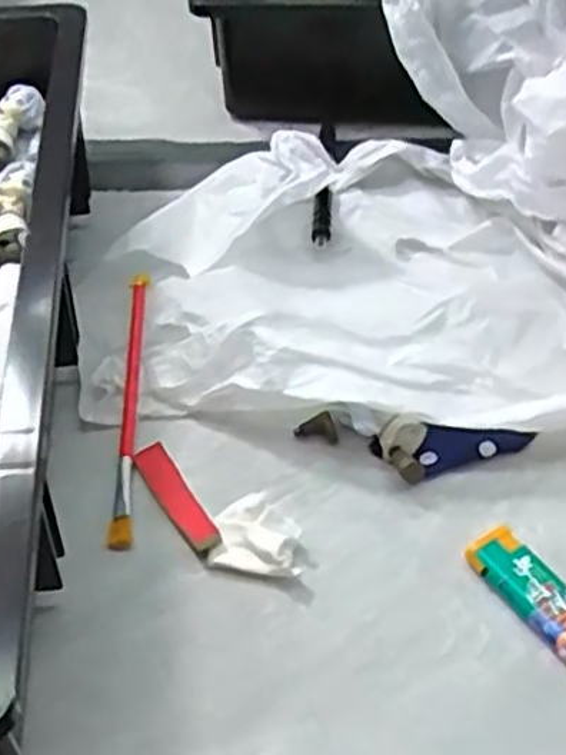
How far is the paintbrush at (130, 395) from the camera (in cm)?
44.2
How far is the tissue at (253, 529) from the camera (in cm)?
37.4
